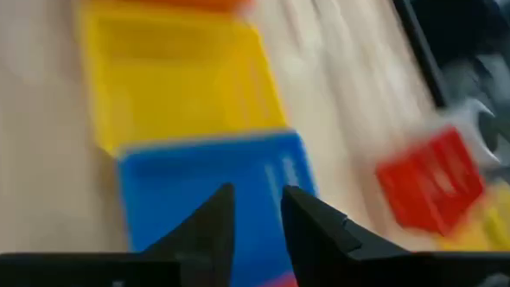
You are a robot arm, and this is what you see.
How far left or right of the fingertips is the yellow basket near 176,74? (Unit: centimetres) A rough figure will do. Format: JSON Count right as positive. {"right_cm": -7}
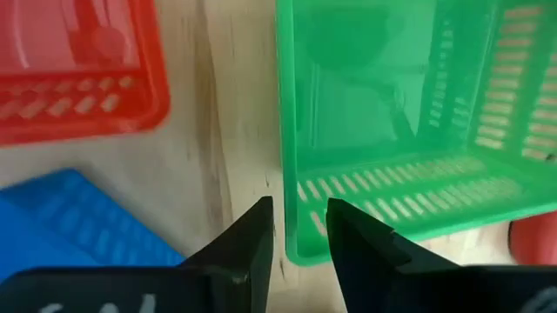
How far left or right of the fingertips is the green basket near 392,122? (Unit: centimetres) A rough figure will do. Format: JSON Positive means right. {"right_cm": 6}
